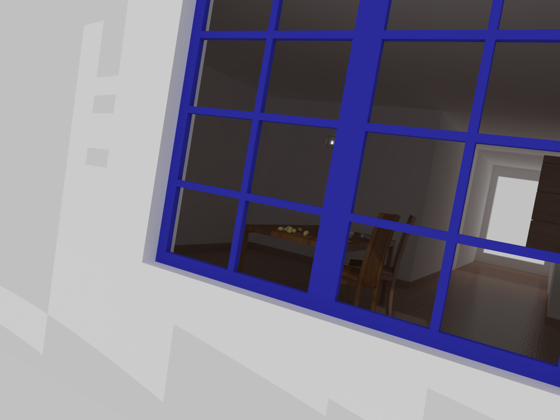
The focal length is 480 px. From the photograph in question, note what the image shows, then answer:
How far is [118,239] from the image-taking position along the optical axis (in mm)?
2264

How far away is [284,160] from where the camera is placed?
7.80 metres

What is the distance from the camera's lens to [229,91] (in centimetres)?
687

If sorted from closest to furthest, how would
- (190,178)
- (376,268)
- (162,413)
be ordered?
(162,413)
(376,268)
(190,178)

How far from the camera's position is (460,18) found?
3.36 meters

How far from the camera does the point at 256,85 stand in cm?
712

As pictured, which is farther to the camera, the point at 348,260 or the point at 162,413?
the point at 348,260

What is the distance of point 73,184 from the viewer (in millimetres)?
2433

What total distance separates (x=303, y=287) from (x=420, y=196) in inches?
89.7

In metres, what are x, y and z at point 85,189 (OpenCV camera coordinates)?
(-0.96, -0.10, 2.39)

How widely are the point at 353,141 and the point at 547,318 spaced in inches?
210

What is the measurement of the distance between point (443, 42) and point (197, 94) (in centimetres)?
248

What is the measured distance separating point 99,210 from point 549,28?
3096mm

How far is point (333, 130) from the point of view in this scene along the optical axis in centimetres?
740

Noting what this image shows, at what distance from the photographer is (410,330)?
5.49 ft

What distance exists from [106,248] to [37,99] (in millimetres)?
953

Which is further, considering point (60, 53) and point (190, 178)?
point (190, 178)

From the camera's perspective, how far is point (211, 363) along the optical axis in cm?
198

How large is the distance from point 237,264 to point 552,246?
487 centimetres

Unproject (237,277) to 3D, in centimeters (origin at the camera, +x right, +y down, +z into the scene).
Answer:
(-18, 28, 203)

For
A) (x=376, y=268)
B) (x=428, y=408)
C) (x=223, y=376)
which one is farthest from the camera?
(x=376, y=268)

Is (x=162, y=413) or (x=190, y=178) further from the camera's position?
(x=190, y=178)

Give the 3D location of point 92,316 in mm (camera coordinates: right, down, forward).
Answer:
(-905, 515, 2336)
